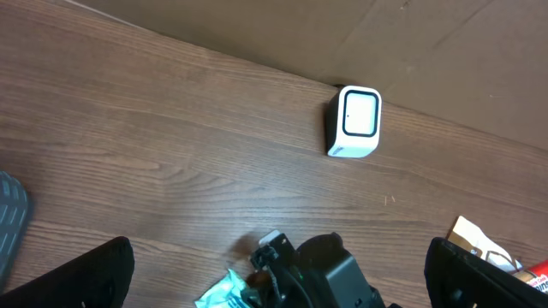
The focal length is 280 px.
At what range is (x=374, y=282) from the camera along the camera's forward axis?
20.16 inches

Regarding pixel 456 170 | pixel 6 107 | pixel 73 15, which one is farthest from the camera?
pixel 456 170

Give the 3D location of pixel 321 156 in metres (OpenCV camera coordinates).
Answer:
(0.091, 0.004, 0.560)

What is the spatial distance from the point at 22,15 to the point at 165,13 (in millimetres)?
247

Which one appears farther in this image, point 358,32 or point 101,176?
point 358,32

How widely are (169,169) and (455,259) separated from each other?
1.518ft

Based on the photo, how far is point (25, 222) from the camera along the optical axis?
1.295 ft

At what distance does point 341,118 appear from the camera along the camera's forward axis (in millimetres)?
512

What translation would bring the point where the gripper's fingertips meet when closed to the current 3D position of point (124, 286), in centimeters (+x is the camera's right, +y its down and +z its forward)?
(-4.9, 1.0, -0.4)

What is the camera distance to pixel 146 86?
0.510 metres

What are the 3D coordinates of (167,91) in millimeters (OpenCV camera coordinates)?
(-203, -118, 517)

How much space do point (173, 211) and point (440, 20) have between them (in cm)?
52.5

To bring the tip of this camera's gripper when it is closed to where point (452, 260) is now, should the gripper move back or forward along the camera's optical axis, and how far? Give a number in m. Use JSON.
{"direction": "back", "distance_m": 0.017}

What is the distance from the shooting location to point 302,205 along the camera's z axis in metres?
0.520

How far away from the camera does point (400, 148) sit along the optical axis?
0.619 metres

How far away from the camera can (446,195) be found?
2.014ft

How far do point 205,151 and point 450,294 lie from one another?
18.22 inches

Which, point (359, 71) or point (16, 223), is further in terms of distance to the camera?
point (359, 71)

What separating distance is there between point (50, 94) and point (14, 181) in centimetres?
16.4

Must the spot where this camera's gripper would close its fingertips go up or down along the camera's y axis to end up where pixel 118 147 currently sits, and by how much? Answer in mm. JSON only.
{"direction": "up", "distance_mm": 46}

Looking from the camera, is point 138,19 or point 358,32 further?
point 138,19

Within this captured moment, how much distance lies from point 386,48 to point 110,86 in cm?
50.2

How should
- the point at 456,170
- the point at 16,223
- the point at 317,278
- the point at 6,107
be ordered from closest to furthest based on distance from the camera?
the point at 317,278 < the point at 16,223 < the point at 6,107 < the point at 456,170

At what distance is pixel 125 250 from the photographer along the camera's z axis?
9.1 cm

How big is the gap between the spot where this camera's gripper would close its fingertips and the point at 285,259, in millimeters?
279

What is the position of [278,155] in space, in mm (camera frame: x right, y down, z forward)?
(5, 1, 537)

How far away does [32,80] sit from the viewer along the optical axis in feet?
1.515
